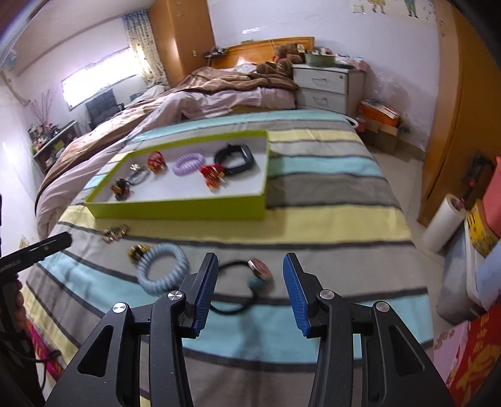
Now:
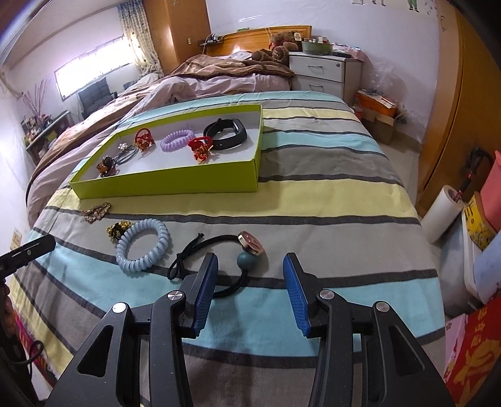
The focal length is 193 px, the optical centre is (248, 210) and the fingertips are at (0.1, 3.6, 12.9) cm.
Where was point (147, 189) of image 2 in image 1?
[164, 215]
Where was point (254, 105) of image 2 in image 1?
[261, 130]
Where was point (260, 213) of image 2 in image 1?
[268, 240]
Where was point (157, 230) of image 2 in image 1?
[175, 255]
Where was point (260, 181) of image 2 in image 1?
[267, 209]
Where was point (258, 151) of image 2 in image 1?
[265, 179]
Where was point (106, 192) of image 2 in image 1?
[123, 214]
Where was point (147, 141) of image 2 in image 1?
[159, 164]
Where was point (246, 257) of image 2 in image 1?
[256, 281]
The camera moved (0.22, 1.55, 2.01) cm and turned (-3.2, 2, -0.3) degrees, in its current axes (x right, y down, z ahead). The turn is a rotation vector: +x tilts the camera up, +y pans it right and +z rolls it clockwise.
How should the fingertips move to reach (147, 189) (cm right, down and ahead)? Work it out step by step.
In image 1: (164, 215)
Lens distortion: too large to triangulate
Estimated depth ≈ 18.3 cm
Right of the camera ≈ -10.6 cm
Down from the camera ≈ -2.2 cm
From the fingertips = (right, down, depth) - fingertips = (-10.6, -2.2, 18.3) - (0.1, 3.6, 12.9) = (-10.7, -5.8, 5.4) cm
Between the fingers? no
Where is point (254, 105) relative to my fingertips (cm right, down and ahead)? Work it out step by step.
In image 1: (261, 130)
Lens distortion: too large to triangulate
Estimated depth ≈ 24.8 cm
Right of the camera ≈ 0.8 cm
Down from the camera ≈ -15.1 cm
From the fingertips = (right, down, depth) - fingertips = (0.8, -15.1, 24.8) - (0.1, 3.6, 12.9) = (0.7, -18.7, 11.9) cm
Between the fingers? no
